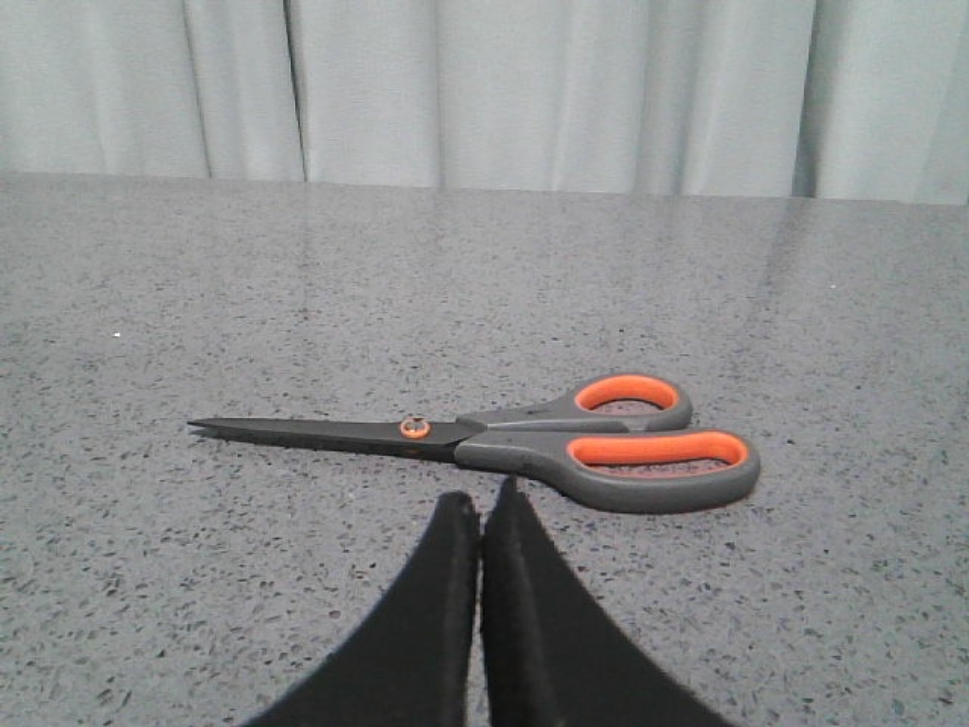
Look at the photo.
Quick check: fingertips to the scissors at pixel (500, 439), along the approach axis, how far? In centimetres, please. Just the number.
13.1

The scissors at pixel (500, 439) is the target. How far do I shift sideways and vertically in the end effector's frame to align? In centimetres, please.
0.7 to the right and 5.3 down

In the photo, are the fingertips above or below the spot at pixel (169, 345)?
below

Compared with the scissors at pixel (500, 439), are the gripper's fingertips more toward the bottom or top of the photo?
bottom

